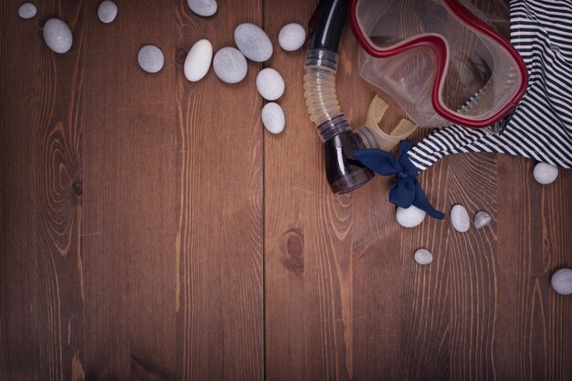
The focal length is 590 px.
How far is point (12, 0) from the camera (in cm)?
52.3
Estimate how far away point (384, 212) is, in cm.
52.1
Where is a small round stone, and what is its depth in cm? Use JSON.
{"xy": [253, 42], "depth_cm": 50.6}
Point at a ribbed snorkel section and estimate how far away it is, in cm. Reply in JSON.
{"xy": [323, 93], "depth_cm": 49.9}
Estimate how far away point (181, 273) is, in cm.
52.3
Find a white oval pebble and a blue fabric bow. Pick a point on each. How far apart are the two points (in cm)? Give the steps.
White oval pebble: pixel (198, 60), depth ≈ 50.9 cm
Blue fabric bow: pixel (402, 174), depth ≈ 49.5 cm
Difference across the image ≈ 19.8 cm
Depth difference = 50.9 − 49.5 = 1.4 cm
Distance = √(difference across the image² + depth difference²) = √(19.8² + 1.4²) = 19.8 cm
